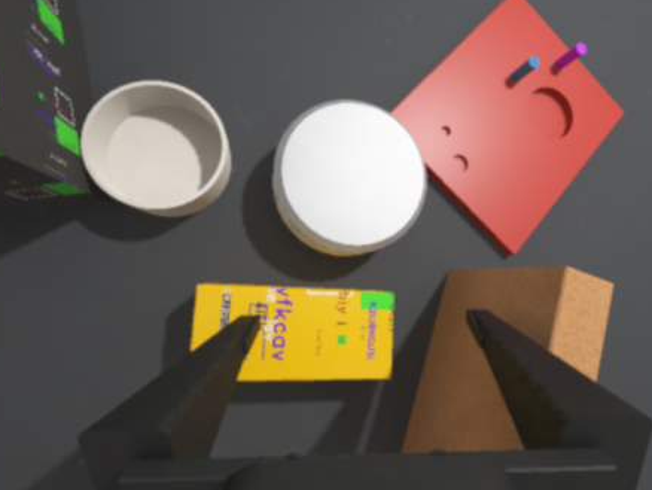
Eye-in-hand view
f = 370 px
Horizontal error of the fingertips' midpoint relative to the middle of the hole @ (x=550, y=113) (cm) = 20.2
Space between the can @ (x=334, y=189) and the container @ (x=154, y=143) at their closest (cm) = 2.4
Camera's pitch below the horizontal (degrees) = 80
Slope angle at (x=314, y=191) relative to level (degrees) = 0
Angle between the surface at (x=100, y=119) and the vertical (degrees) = 2
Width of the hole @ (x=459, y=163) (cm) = 1.2
